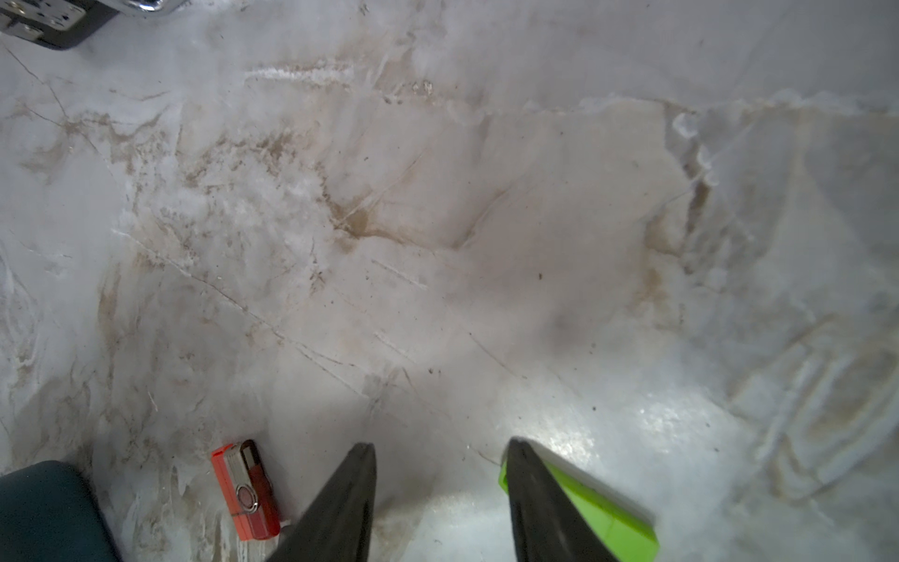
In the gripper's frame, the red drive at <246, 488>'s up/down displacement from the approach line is 3.9 inches down.
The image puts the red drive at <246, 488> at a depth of 7.4 inches.
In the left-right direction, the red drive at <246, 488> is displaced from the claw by 4.6 inches to the left.
